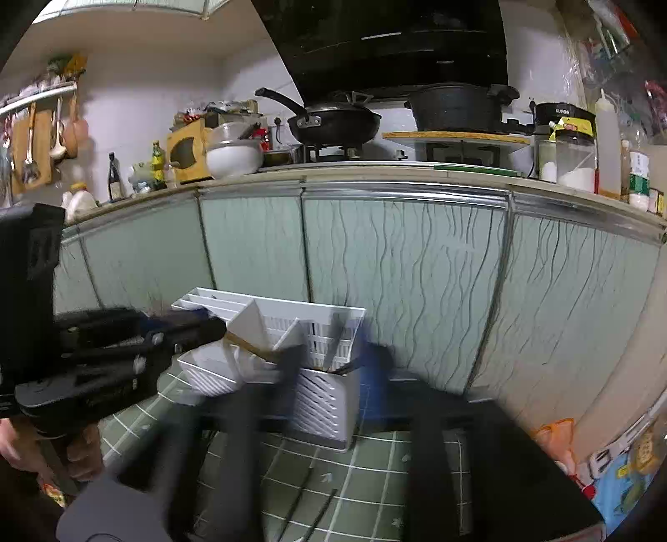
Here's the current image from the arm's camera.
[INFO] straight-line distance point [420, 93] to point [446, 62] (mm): 132
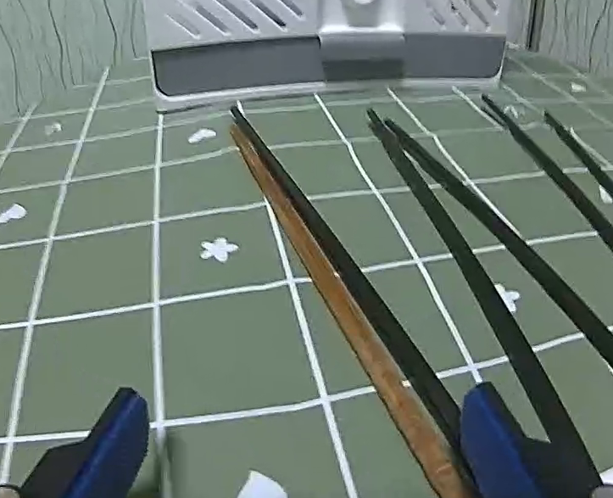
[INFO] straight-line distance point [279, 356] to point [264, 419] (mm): 24
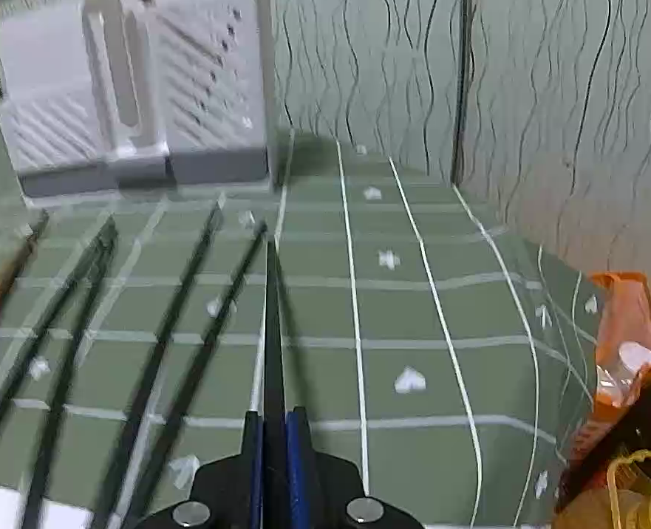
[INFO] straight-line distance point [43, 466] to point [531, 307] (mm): 272
